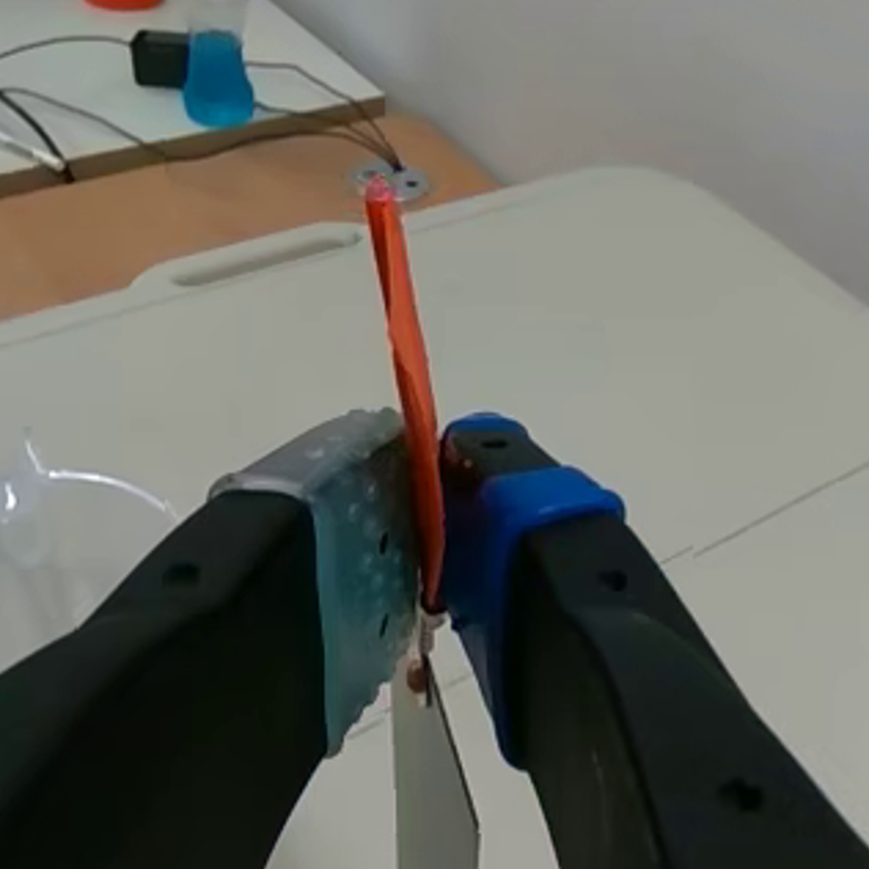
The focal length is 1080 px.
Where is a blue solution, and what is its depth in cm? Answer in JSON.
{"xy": [221, 94], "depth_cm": 104.6}
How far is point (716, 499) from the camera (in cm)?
47.4
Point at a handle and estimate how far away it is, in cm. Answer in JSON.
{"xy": [287, 246], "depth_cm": 57.9}
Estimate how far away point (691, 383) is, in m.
0.528
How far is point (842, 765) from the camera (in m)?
0.383
